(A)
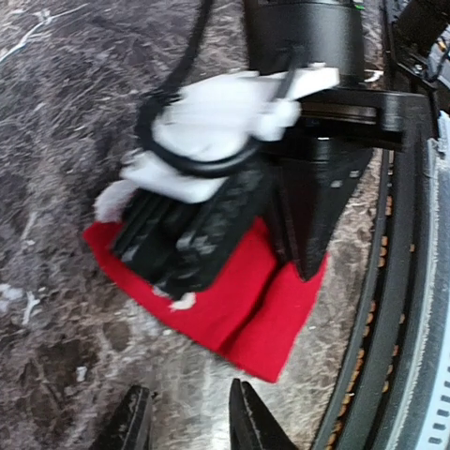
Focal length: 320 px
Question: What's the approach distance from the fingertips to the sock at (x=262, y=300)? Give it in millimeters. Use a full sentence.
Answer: In the gripper's forward direction, the gap from the tips to the sock at (x=262, y=300) measures 75 millimeters.

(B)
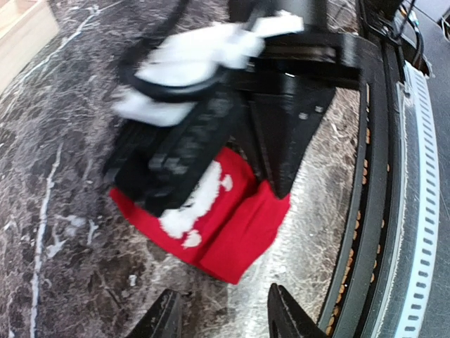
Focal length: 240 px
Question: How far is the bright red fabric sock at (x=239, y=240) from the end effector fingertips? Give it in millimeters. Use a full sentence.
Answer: The gap between the jaw tips and the bright red fabric sock at (x=239, y=240) is about 55 millimeters.

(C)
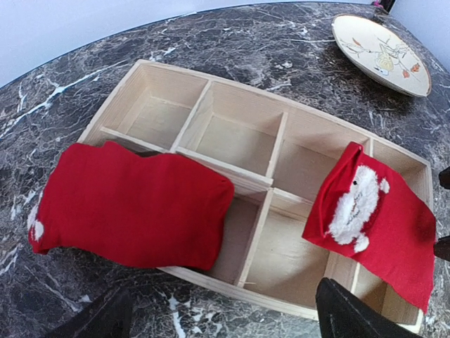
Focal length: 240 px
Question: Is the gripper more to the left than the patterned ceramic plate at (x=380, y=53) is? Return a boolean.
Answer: true

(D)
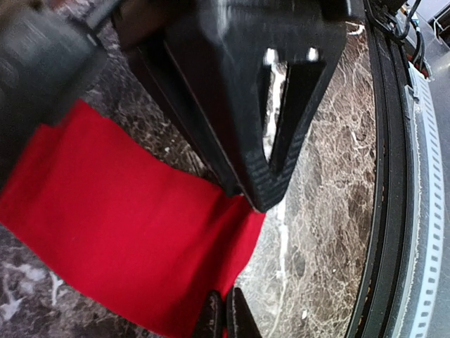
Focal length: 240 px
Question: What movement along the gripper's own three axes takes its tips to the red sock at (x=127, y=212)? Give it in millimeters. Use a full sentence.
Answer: The three-part move needed to put the fingertips on the red sock at (x=127, y=212) is 46 millimeters left, 21 millimeters up and 30 millimeters forward.

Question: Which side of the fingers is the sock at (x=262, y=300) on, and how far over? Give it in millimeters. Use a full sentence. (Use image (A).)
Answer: Compared with the fingertips, the sock at (x=262, y=300) sits off to the side by 40 millimeters right.

